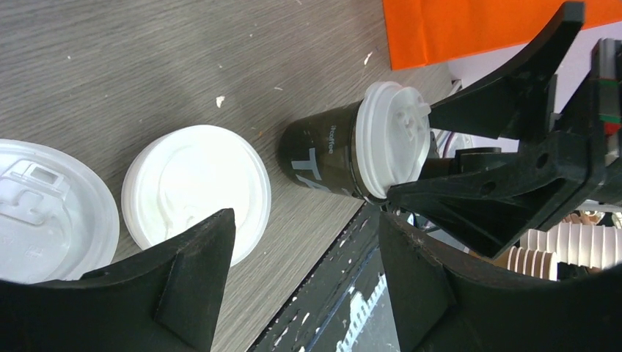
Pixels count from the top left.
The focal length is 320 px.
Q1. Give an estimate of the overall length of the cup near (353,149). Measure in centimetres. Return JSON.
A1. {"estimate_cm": 12.3}

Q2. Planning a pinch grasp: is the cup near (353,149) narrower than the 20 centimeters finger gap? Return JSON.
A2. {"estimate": true}

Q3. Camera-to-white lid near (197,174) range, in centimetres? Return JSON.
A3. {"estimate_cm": 20.0}

